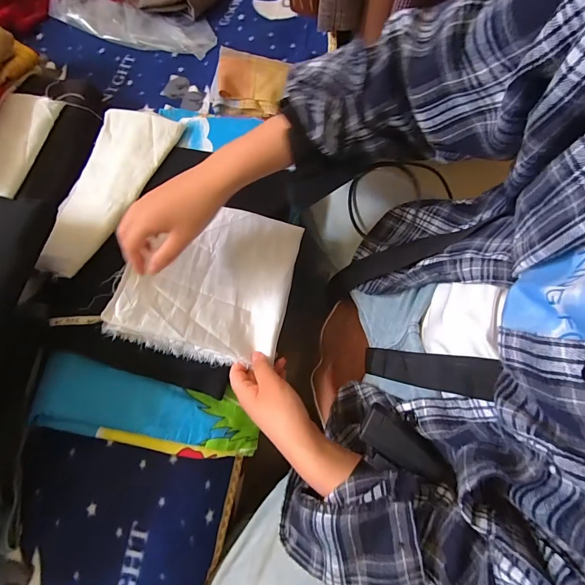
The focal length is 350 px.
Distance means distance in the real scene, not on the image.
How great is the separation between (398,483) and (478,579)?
66 mm

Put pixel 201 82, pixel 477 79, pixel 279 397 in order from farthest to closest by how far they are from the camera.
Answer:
pixel 201 82
pixel 279 397
pixel 477 79

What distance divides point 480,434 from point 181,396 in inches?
12.08

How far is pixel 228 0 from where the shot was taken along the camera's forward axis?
0.652m

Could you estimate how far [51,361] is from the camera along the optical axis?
39.7 cm

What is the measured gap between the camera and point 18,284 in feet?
1.114

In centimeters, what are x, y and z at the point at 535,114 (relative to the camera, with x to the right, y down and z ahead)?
(14.5, -10.7, 21.0)

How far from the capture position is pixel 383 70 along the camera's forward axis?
0.277 m

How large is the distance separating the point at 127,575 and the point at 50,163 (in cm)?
52.8

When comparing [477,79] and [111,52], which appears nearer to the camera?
[477,79]

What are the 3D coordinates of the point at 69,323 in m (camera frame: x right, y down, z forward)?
(-0.258, 0.034, 0.397)

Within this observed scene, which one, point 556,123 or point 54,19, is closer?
point 556,123

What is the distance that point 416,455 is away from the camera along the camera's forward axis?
1.029ft

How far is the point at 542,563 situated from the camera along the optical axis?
0.659ft

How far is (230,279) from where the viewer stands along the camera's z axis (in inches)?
17.02

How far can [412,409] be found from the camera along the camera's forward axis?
334 mm

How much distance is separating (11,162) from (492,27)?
579 mm

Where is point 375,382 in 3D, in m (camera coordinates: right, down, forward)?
(0.092, 0.100, 0.419)

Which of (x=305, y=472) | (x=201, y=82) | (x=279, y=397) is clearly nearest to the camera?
(x=305, y=472)

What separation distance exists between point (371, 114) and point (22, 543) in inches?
22.21

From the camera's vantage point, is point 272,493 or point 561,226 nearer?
point 561,226

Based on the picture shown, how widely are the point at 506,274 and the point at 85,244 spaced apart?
46.9cm

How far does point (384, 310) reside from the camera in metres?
0.450
